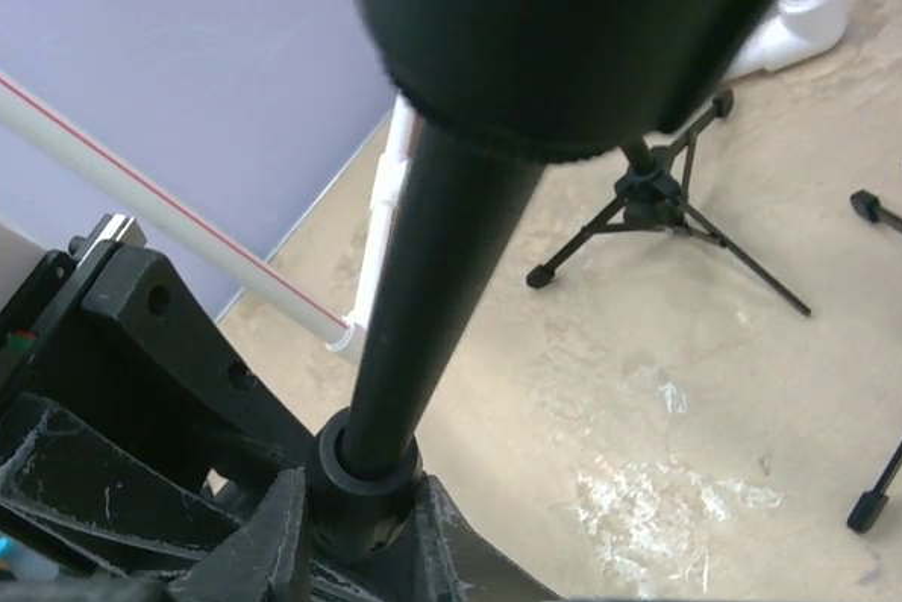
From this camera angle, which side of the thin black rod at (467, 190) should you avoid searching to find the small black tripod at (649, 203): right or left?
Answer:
left
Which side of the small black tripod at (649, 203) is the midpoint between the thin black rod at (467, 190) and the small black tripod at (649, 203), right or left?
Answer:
left
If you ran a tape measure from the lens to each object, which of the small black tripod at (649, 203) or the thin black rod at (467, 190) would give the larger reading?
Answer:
the small black tripod
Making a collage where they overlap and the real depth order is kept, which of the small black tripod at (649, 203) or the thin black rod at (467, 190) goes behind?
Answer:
the small black tripod
